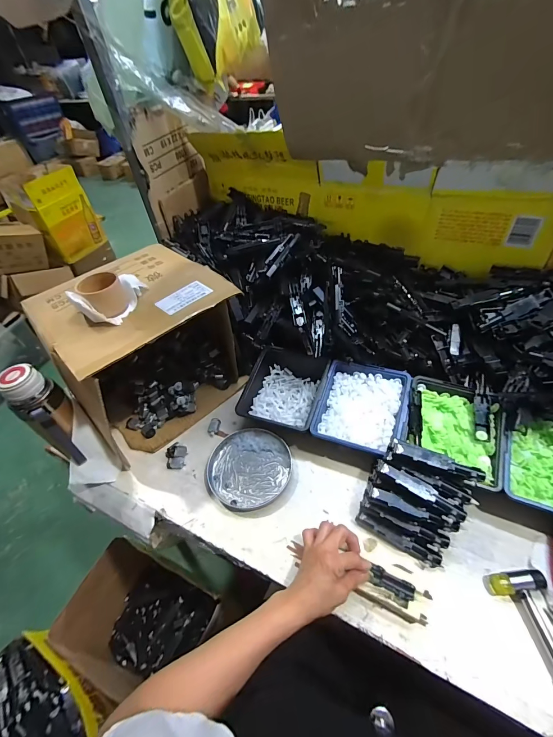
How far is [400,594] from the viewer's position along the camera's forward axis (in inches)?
16.07

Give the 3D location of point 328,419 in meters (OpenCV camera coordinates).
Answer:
(0.094, 0.092, 0.569)

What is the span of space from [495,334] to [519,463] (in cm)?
20.7

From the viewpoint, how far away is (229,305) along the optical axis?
26.39 inches

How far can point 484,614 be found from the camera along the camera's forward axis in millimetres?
407

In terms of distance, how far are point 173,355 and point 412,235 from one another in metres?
0.573

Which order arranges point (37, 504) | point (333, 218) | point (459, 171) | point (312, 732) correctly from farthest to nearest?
point (37, 504) > point (333, 218) > point (459, 171) > point (312, 732)

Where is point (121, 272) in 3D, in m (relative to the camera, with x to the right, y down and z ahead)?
(-0.300, -0.186, 0.609)

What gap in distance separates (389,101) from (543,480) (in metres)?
0.632

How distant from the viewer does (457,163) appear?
21.07 inches

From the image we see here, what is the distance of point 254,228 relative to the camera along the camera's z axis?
68.9 centimetres

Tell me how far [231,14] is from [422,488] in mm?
941

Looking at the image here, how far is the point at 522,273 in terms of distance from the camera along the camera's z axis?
58.1cm

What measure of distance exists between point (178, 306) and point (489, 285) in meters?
0.558

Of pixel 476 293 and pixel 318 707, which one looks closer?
pixel 318 707

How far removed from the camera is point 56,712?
1.910ft

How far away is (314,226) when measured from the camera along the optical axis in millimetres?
702

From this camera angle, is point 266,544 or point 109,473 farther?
point 109,473

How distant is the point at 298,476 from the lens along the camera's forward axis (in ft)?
1.796

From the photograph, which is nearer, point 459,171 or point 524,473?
point 524,473

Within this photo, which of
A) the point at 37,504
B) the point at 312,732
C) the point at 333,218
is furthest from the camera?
the point at 37,504

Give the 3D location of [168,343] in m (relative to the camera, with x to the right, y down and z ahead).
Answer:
(-0.261, -0.061, 0.763)

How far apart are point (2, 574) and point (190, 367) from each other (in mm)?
1111
